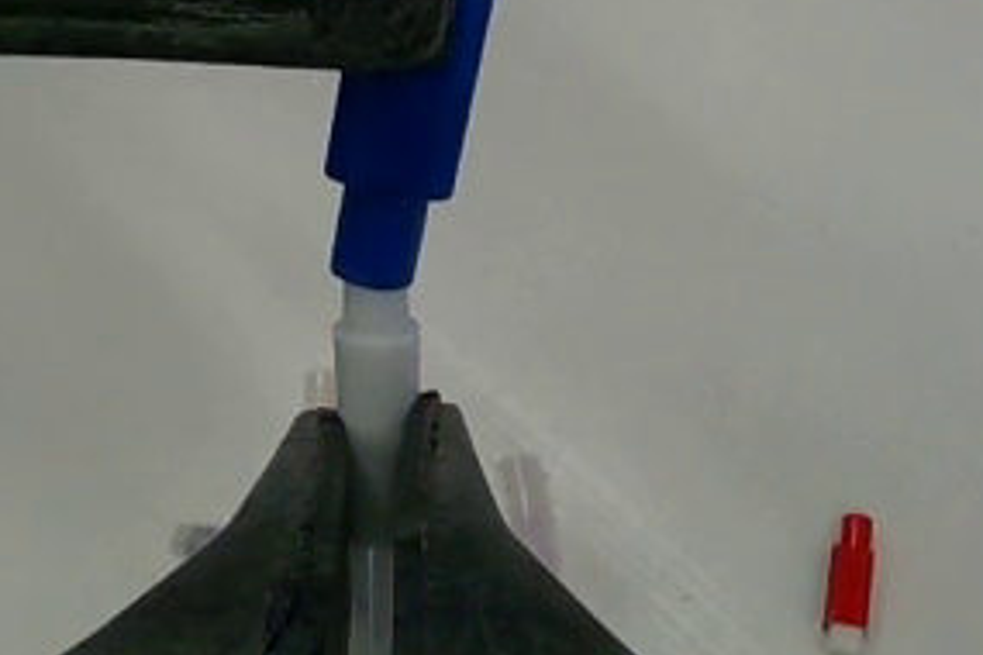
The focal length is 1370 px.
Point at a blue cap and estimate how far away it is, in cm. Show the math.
Position in the image: (401, 122)
Edge pixels: (335, 110), (463, 135)
Size in pixels = √((463 - 335)² + (135 - 110)²) = 130 px
Actual size ≈ 1.3 cm
Distance from the camera = focal length · actual size / size in pixels = 1370 · 1.3 / 130 = 13.7 cm
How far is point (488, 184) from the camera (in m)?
0.48
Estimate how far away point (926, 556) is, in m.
0.39
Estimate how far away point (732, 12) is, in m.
0.49
